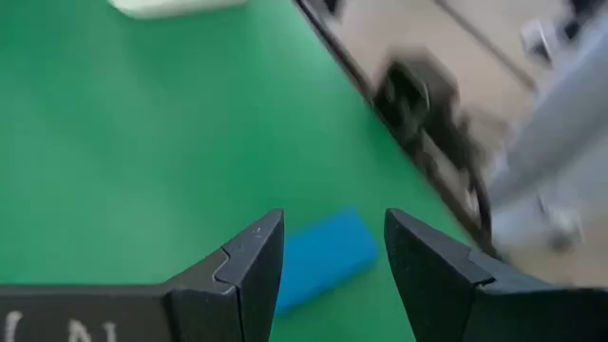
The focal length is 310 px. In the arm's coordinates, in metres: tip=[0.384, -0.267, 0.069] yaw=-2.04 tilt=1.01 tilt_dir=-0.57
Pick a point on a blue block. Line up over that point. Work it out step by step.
Blue block: pixel (327, 256)
Going straight down, the gripper lands at: (312, 274)
Gap right in the picture ≈ 0.007 m
Gap up in the picture ≈ 0.009 m
Picture right, in the arm's axes = (cos(yaw), sin(yaw)) = (cos(-2.04), sin(-2.04)) = (-0.452, -0.892)
Picture up, in the arm's axes = (-sin(yaw), cos(yaw)) = (0.892, -0.452)
Move = gap right * picture right + gap up * picture up = 0.007 * (-0.452, -0.892) + 0.009 * (0.892, -0.452) = (0.005, -0.010) m
Target = tip + move = (0.384, -0.267) + (0.005, -0.010) = (0.389, -0.277) m
Distance to move = sqrt(0.005^2 + (-0.010)^2) = 0.011 m
Lined up to begin with (within 0.02 m)? 0.011 < 0.02, so yes
